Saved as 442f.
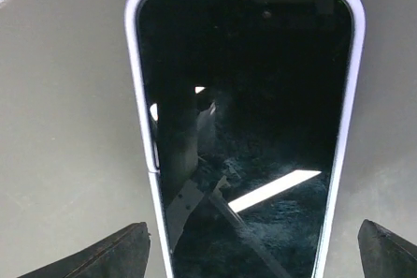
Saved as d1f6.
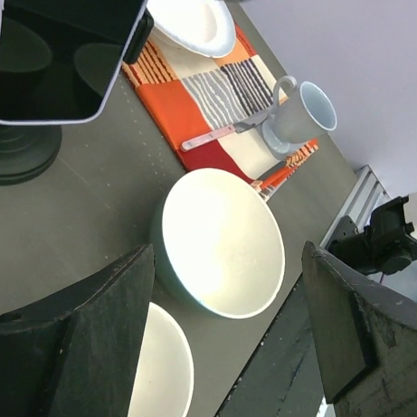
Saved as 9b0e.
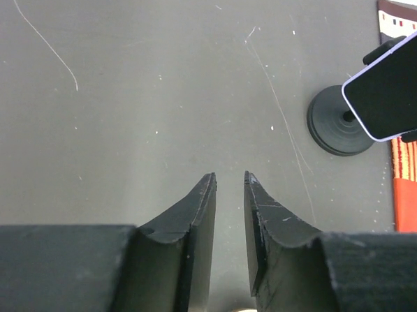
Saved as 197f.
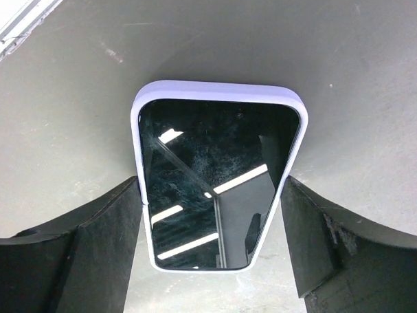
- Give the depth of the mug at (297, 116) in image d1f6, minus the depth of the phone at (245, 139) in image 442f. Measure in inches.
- 15.6 inches
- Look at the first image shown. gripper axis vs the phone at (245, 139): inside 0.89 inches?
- Nope
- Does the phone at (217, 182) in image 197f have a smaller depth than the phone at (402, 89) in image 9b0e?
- Yep
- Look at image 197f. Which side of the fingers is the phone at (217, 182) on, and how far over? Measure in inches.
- Right 0.1 inches
